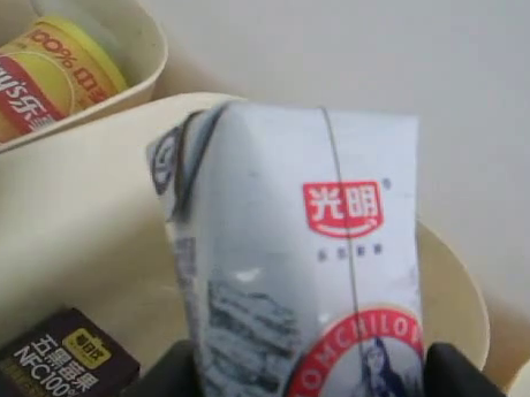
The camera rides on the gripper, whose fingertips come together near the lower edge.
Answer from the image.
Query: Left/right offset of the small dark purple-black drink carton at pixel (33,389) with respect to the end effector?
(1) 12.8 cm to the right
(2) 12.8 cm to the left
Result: (2) 12.8 cm to the left
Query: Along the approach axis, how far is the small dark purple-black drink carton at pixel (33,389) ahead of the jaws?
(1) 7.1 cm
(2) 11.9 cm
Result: (2) 11.9 cm
